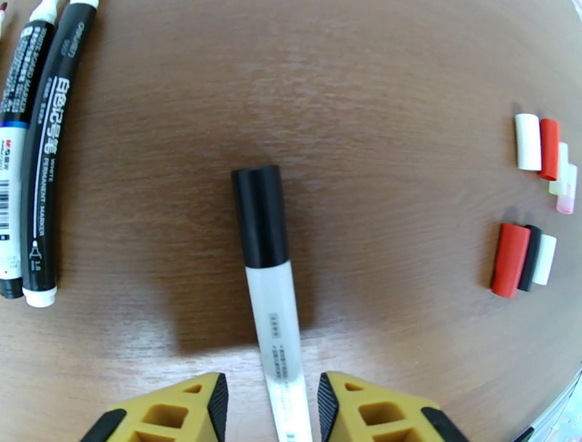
Operator: Need to know how long the black cap located at x=257, y=186 is before moving on. No need to be exact.
Robot: I'd guess 3 cm.
Operator: Quick one: depth of the black cap located at x=257, y=186? No need to be exact.
Robot: Depth: 9 cm.
Operator: What depth does the camera see the white cap located at x=524, y=118 at? No need to be exact.
Robot: About 11 cm.
